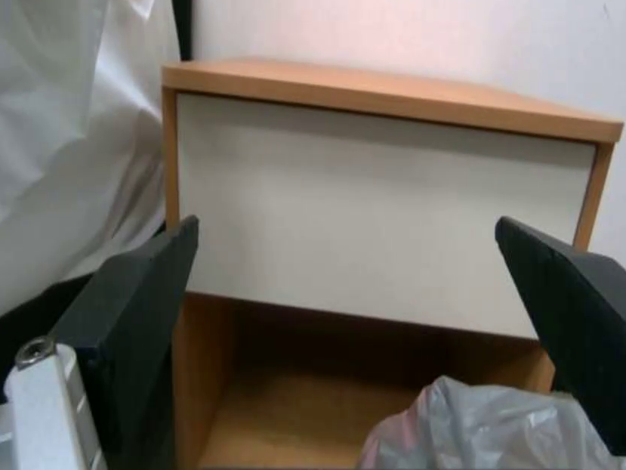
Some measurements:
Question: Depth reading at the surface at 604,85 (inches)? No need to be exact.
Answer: Roughly 23 inches from the viewpoint.

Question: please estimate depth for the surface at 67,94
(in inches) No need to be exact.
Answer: Somewhere near 7 inches.

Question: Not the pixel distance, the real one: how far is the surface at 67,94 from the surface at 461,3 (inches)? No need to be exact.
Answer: About 22 inches, straight-line.

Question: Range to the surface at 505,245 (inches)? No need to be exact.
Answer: Maybe 5 inches.

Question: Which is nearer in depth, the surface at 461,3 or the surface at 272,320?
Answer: Pretty sure it's the surface at 461,3.

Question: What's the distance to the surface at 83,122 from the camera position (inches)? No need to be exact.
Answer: About 8 inches from the camera.

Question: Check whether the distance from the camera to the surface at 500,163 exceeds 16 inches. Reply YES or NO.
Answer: NO.

